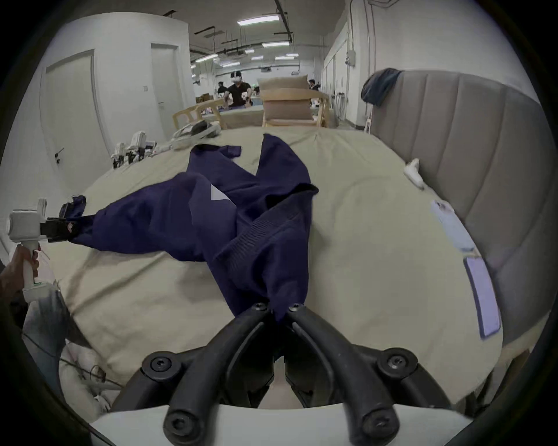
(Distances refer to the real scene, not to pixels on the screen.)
The spot at [360, 315] lies at a distance from the spot at [334, 155] of about 462 mm.
Looking at the spot at [348, 109] and the spot at [154, 127], what sits nearer the lens is the spot at [154, 127].
Comparing the spot at [293, 80] and the spot at [141, 249], the more distant object is the spot at [293, 80].
The estimated depth of the spot at [360, 315] from the camera is 157 mm.
